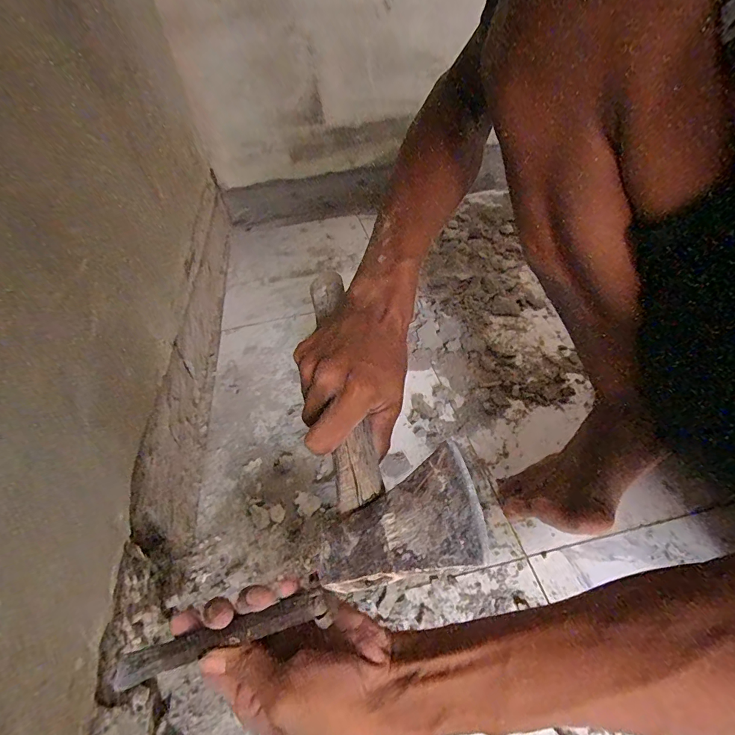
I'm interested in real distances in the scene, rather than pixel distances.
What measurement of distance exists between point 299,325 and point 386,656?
54.6cm

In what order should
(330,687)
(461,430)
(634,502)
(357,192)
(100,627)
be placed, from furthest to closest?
1. (357,192)
2. (461,430)
3. (634,502)
4. (100,627)
5. (330,687)

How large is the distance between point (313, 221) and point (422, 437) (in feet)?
2.353

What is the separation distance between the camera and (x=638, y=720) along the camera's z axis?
200 mm

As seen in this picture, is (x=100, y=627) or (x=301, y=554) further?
(x=301, y=554)

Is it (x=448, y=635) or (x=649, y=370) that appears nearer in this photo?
(x=448, y=635)

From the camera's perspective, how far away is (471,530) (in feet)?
0.630

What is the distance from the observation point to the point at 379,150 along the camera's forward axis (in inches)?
38.32

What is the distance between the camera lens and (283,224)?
3.293 ft

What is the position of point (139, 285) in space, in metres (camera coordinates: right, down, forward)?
(-0.348, -0.126, 0.603)

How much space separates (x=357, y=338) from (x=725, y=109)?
308mm

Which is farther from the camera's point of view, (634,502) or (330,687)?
(634,502)

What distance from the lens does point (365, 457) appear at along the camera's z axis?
0.253 metres

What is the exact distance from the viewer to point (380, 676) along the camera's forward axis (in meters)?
0.236

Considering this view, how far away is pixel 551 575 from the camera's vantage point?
0.372 meters

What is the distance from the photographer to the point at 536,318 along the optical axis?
65.4 cm

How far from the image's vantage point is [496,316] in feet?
2.179

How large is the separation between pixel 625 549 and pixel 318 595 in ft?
1.032

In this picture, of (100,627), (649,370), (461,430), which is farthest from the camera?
(461,430)

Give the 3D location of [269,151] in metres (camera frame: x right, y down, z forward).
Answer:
(-0.227, -0.501, 0.914)

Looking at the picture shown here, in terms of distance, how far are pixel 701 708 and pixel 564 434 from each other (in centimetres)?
31.5

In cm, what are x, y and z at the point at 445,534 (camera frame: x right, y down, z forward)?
(3.9, 8.3, 19.8)

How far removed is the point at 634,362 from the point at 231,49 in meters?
0.772
